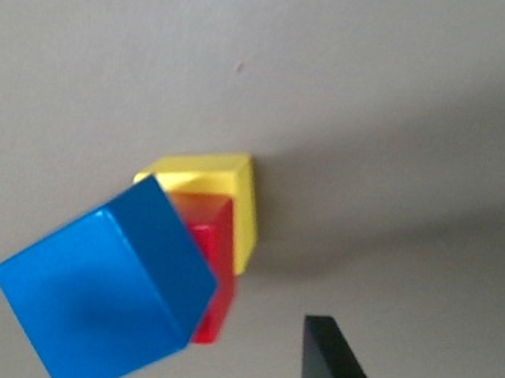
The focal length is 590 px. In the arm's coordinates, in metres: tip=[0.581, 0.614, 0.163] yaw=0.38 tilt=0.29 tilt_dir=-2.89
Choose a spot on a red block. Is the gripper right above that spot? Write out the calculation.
Red block: pixel (206, 214)
Spot straight below the gripper: (145, 319)
Gap right in the image: about 0.004 m
Gap up in the image: about 0.016 m
Image right, in the arm's axes = (cos(yaw), sin(yaw)) = (cos(0.38), sin(0.38)) = (0.929, 0.371)
Image up, in the arm's axes = (-sin(yaw), cos(yaw)) = (-0.371, 0.929)
Move = gap right * image right + gap up * image up = 0.004 * (0.929, 0.371) + 0.016 * (-0.371, 0.929) = (-0.002, 0.016) m
Goal = tip + move = (0.581, 0.614) + (-0.002, 0.016) = (0.579, 0.630) m
Length of the move = sqrt((-0.002)^2 + 0.016^2) = 0.016 m
Lined up (within 0.02 m)? 0.016 < 0.02, so yes
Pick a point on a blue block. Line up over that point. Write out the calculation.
Blue block: pixel (107, 296)
Spot straight below the gripper: (145, 319)
Gap right in the image: about -0.012 m
Gap up in the image: about 0.006 m
Image right, in the arm's axes = (cos(yaw), sin(yaw)) = (cos(0.38), sin(0.38)) = (0.929, 0.371)
Image up, in the arm's axes = (-sin(yaw), cos(yaw)) = (-0.371, 0.929)
Move = gap right * image right + gap up * image up = -0.012 * (0.929, 0.371) + 0.006 * (-0.371, 0.929) = (-0.013, 0.001) m
Goal = tip + move = (0.581, 0.614) + (-0.013, 0.001) = (0.568, 0.615) m
Length of the move = sqrt((-0.013)^2 + 0.001^2) = 0.013 m
Lined up to begin with (within 0.02 m)? 0.013 < 0.02, so yes
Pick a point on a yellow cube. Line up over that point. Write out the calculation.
Yellow cube: pixel (223, 174)
Spot straight below the gripper: (145, 319)
Gap right in the image: about 0.002 m
Gap up in the image: about 0.024 m
Image right, in the arm's axes = (cos(yaw), sin(yaw)) = (cos(0.38), sin(0.38)) = (0.929, 0.371)
Image up, in the arm's axes = (-sin(yaw), cos(yaw)) = (-0.371, 0.929)
Move = gap right * image right + gap up * image up = 0.002 * (0.929, 0.371) + 0.024 * (-0.371, 0.929) = (-0.007, 0.023) m
Goal = tip + move = (0.581, 0.614) + (-0.007, 0.023) = (0.574, 0.637) m
Length of the move = sqrt((-0.007)^2 + 0.023^2) = 0.024 m
Lined up to begin with (within 0.02 m)? 0.024 >= 0.02, so no
